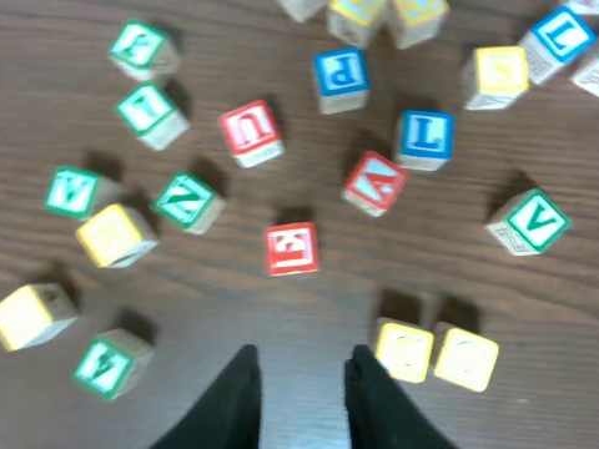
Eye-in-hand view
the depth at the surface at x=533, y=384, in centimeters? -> About 26.2 cm.
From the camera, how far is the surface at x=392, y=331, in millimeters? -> It's roughly 242 mm from the lens.
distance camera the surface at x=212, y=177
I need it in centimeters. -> That's 28.9 cm.
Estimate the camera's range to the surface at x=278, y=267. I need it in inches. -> It's 9.8 in away.
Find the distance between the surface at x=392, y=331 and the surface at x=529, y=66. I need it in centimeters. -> Looks like 20.4 cm.
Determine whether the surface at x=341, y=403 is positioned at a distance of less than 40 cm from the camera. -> Yes
